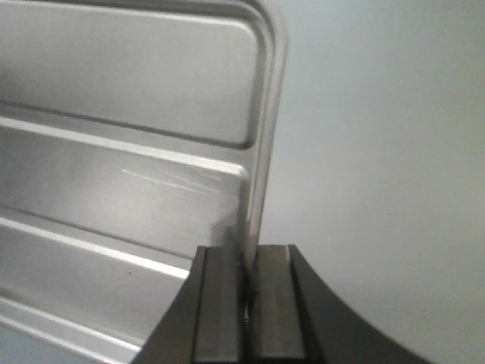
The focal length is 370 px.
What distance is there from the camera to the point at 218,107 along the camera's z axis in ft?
0.430

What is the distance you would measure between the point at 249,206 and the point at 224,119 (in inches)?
1.25

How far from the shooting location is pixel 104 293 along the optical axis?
16.0 centimetres

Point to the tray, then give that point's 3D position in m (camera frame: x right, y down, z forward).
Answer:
(130, 152), at (-0.045, -0.006, 0.148)

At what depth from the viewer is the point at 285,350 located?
0.076m

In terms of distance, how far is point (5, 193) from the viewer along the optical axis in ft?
0.543

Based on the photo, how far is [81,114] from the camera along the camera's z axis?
15.0cm

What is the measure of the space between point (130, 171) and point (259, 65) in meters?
0.067

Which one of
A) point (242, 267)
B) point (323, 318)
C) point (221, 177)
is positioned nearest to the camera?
point (323, 318)

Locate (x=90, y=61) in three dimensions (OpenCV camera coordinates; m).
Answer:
(-0.058, -0.041, 0.143)

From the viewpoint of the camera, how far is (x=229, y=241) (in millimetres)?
133

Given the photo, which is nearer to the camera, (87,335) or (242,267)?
(242,267)

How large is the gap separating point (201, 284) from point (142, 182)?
0.069m

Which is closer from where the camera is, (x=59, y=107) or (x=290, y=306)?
(x=290, y=306)

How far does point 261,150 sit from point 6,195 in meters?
0.119

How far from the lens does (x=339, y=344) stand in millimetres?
67

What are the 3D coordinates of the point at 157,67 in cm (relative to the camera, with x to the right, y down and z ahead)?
(-3.1, -3.7, 13.7)

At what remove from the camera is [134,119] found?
14.4 centimetres
